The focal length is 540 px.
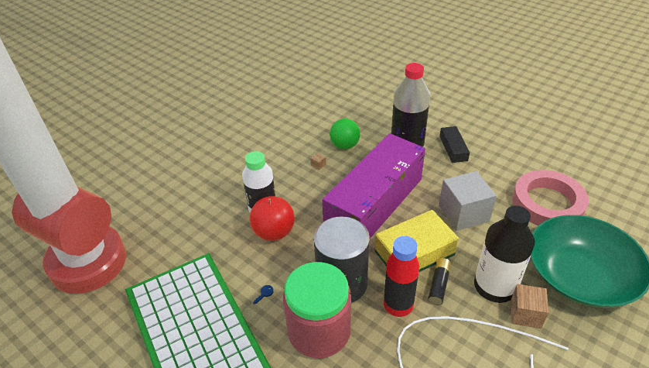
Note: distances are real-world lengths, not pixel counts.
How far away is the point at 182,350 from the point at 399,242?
0.315 metres

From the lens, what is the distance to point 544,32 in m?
1.308

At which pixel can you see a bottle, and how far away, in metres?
(504, 256), 0.694 metres

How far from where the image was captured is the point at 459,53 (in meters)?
1.249

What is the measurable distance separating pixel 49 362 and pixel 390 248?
1.598 feet

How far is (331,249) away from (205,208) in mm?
304

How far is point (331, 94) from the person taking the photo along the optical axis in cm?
114.5

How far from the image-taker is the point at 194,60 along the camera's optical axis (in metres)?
1.261

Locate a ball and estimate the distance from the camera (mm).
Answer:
(344, 133), 972 mm

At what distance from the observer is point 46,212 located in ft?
2.306

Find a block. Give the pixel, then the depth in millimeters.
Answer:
[454,144], 979 millimeters

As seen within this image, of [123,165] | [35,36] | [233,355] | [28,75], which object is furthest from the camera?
[35,36]

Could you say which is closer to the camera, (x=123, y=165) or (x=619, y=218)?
(x=619, y=218)

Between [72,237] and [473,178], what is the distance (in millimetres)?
595

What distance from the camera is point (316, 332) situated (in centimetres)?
65.9

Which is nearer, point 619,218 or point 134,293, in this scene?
point 134,293

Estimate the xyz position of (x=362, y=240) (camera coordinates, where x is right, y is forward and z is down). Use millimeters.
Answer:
(50, 708, 74)

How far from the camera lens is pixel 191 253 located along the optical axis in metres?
0.841

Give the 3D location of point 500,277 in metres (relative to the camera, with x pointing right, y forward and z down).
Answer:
(0.236, 0.724, 0.125)

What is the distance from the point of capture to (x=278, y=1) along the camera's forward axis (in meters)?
1.472

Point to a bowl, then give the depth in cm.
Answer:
(591,261), 80.4 cm
